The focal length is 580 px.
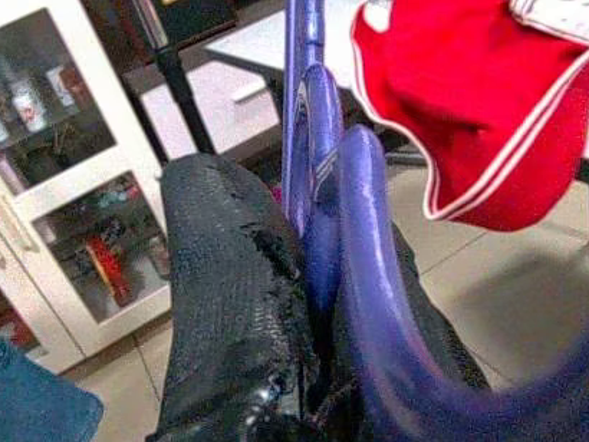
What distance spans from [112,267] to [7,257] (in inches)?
8.77

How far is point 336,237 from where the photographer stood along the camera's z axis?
76 mm

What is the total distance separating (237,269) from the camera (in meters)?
0.065

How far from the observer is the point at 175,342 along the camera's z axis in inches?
2.54

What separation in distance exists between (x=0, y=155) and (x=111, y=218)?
26.2cm

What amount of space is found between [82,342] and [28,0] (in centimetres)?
74.9

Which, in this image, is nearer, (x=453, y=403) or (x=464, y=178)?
(x=453, y=403)

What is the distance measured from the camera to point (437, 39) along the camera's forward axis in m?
0.408

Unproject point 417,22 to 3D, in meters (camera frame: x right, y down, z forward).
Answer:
(0.094, -0.153, 0.443)

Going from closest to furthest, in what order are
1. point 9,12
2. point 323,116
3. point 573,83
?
1. point 323,116
2. point 573,83
3. point 9,12

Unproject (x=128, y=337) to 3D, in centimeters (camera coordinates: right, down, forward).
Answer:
(-39.5, 27.5, 137.4)

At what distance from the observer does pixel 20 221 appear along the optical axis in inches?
44.96

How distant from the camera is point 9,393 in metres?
0.550

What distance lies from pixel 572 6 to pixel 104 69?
3.134 ft

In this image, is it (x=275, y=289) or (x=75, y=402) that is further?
(x=75, y=402)

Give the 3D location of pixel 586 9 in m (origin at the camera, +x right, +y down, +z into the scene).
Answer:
(0.164, -0.119, 0.328)

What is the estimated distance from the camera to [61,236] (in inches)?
47.97

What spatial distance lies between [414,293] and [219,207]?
0.026m

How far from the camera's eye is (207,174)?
7.9cm

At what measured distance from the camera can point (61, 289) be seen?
48.94 inches

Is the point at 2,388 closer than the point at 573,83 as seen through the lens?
No

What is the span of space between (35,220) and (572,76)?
1095 millimetres

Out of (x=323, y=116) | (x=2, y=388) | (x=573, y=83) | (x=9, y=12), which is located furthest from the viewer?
(x=9, y=12)
